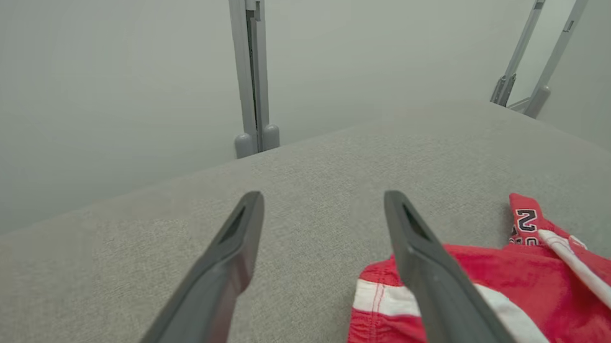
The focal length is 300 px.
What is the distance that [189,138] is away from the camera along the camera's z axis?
0.637 meters

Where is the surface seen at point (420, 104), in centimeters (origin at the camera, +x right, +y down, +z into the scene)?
(37.4, -21.8, 96.8)

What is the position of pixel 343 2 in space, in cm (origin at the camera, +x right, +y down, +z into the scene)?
(8.1, -36.2, 65.0)

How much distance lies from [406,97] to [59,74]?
31.85 inches

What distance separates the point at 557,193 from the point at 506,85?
37.29 inches

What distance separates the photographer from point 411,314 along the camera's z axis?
0.174m

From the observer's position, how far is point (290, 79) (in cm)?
69.5

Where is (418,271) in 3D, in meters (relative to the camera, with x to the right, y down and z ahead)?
(0.028, 0.025, 0.074)

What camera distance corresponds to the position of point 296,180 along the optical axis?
1.193ft

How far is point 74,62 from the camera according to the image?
1.556 feet

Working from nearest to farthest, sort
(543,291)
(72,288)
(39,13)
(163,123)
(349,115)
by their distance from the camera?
(543,291) → (72,288) → (39,13) → (163,123) → (349,115)

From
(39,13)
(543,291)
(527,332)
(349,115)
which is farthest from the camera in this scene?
(349,115)

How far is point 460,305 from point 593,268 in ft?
0.772

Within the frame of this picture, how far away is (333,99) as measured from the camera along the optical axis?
0.784m

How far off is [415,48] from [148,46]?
2.137 feet

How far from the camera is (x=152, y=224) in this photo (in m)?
0.310

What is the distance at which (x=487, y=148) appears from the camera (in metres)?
0.435

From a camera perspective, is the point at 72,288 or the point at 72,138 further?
the point at 72,138

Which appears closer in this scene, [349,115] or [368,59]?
[368,59]

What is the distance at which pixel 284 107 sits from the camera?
0.729m

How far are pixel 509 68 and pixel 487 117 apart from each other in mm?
766

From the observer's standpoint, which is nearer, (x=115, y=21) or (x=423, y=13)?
(x=115, y=21)
